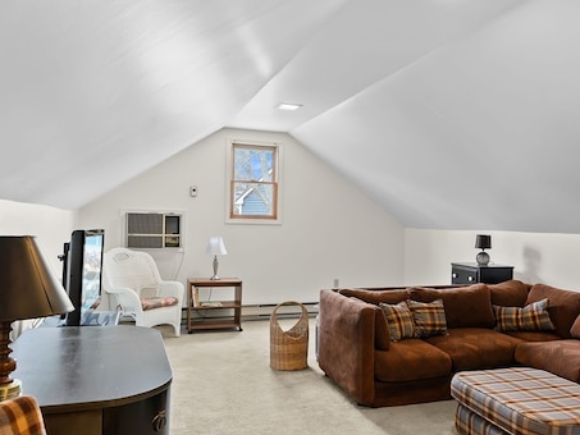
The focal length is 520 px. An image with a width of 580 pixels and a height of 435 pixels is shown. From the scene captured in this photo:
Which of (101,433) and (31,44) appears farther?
(101,433)

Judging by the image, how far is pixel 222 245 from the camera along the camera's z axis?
6718 mm

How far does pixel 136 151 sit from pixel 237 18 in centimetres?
248

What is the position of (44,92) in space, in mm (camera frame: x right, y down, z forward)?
(-740, -377, 1639)

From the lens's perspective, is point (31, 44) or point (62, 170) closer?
point (31, 44)

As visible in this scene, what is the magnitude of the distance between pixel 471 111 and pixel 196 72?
2464 millimetres

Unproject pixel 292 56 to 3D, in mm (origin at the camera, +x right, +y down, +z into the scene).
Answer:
(22, -1130, 3710)

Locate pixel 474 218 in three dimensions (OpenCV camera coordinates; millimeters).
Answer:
(2186, 7, 6067)

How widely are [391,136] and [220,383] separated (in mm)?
2981

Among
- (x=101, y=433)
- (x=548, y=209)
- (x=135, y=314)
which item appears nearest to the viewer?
(x=101, y=433)

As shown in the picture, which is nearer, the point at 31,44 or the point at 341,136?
the point at 31,44

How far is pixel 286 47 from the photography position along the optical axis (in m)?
3.26

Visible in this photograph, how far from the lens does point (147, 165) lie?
20.1 feet

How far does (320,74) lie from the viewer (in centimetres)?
449

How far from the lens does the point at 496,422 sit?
2.91 meters

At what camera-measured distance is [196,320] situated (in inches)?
270

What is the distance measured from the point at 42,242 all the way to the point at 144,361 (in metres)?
2.08

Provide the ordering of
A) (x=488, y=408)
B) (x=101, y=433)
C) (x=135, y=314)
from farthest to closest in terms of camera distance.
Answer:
(x=135, y=314), (x=488, y=408), (x=101, y=433)

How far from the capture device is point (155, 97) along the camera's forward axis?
2769 millimetres

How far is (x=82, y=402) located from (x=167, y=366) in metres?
0.45

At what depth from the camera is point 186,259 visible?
7.11m

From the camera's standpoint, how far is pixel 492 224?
233 inches

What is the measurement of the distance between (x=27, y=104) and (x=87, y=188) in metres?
3.33
